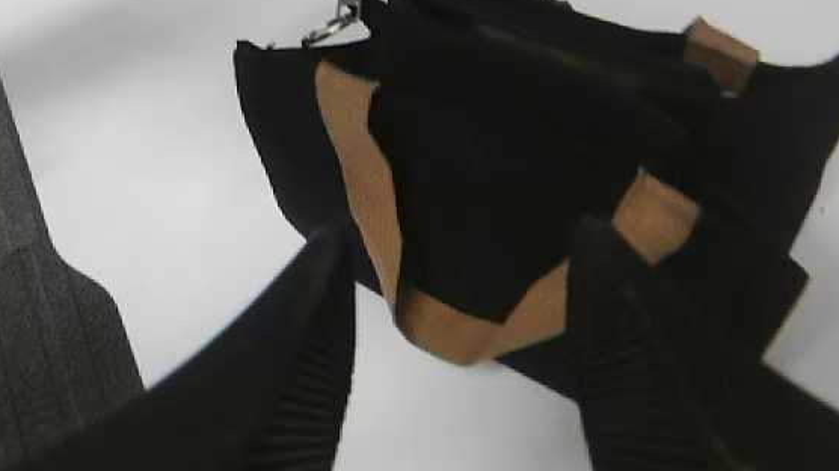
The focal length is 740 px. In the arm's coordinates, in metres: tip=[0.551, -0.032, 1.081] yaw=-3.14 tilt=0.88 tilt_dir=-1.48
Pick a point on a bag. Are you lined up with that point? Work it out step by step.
Bag: pixel (512, 144)
Going straight down, the gripper lands at: (512, 428)
Gap right in the image ≈ 0.008 m
Gap up in the image ≈ 0.093 m
Image right, in the arm's axes = (cos(yaw), sin(yaw)) = (cos(-3.14), sin(-3.14)) = (-1.000, -0.002)
Image up, in the arm's axes = (-sin(yaw), cos(yaw)) = (0.002, -1.000)
Move = gap right · image right + gap up · image up = 0.008 · (-1.000, -0.002) + 0.093 · (0.002, -1.000) = (-0.008, -0.093) m
Goal = tip + move = (0.551, -0.032) + (-0.008, -0.093) = (0.543, -0.125) m
Length of the move = √((-0.008)² + (-0.093)²) = 0.093 m
Lined up (within 0.02 m)? 0.093 ≥ 0.02, so no
